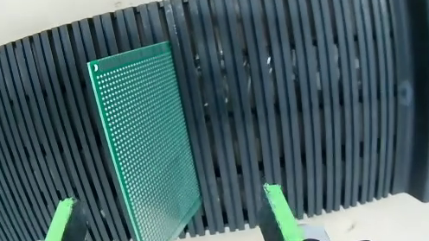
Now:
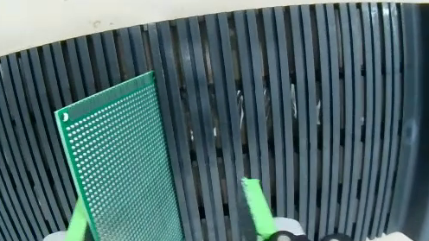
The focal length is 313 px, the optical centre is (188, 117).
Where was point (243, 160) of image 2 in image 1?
[252, 121]
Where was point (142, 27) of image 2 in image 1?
[158, 3]
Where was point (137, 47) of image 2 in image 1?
[154, 21]
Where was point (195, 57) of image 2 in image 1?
[206, 29]
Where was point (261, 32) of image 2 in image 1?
[262, 5]
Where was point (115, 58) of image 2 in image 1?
[136, 31]
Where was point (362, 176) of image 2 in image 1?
[364, 136]
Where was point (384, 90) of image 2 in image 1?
[377, 54]
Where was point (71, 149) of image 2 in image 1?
[102, 95]
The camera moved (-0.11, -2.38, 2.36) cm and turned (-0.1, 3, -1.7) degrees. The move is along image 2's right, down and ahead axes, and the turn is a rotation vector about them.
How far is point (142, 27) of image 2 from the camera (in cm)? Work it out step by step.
Same point in image 1: (158, 3)
Lens distortion: too large to triangulate
Depth by eye ≈ 16.9 cm
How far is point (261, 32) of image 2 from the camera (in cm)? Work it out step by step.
Same point in image 1: (262, 5)
Lens distortion: too large to triangulate
Depth by eye ≈ 16.8 cm
